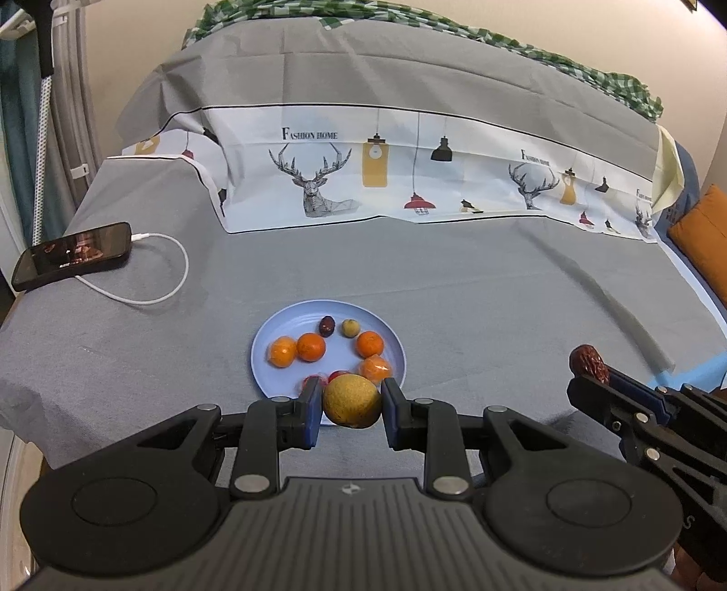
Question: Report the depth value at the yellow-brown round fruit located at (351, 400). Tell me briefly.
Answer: I'd estimate 4.9 inches.

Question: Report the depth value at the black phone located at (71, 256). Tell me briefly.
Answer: I'd estimate 10.9 inches.

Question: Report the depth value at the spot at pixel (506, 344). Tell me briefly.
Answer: I'd estimate 19.8 inches.

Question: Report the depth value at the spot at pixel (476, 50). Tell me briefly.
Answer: I'd estimate 24.8 inches.

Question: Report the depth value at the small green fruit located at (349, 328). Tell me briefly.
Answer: I'd estimate 18.4 inches.

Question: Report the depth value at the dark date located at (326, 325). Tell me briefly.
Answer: I'd estimate 18.4 inches.

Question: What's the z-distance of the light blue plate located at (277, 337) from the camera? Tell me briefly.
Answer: Estimated at 17.7 inches.

